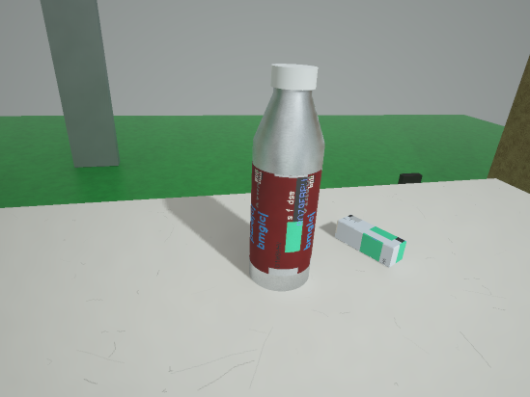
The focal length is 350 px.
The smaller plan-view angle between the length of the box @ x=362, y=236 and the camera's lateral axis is 51 degrees.
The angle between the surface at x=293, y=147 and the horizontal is 71 degrees.
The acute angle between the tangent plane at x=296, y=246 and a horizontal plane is 90 degrees.
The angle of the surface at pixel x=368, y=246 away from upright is 0 degrees.
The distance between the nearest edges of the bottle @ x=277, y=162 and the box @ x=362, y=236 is 5.7 cm.
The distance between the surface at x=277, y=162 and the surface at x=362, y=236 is 13.7 cm.
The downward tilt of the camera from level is 25 degrees.
